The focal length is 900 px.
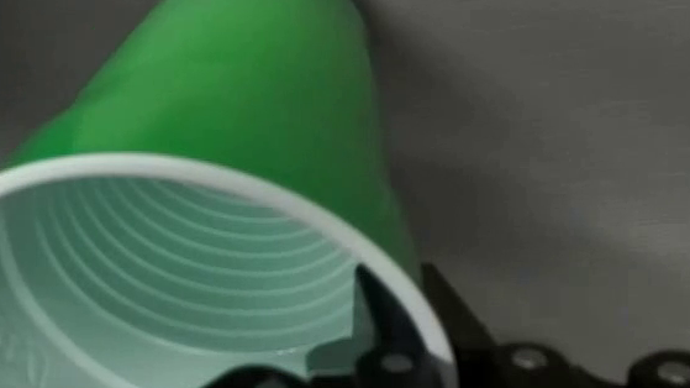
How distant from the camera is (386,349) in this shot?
13.2 cm

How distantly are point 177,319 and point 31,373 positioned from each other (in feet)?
0.122

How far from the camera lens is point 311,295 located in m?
0.205

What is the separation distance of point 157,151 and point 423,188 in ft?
0.516

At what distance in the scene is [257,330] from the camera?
200mm

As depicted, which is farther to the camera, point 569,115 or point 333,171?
point 569,115

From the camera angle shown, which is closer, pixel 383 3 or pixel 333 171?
pixel 333 171

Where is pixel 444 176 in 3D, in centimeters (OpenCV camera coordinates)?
(2.8, -0.5, 26.5)

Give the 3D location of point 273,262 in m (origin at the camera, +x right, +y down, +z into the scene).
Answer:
(-0.017, 0.016, 0.212)

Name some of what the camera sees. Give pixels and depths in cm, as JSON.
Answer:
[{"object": "green tapered plastic cup", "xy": [227, 113], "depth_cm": 13.2}]

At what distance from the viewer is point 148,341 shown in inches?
7.44

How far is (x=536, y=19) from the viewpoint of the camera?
242 mm

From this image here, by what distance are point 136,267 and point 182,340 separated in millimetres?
19

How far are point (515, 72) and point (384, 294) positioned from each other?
121mm

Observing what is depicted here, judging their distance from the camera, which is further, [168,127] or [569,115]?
[569,115]

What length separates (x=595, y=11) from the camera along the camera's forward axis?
0.241 m

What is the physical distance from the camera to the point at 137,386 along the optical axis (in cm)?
18.2

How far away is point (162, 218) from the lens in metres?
0.208
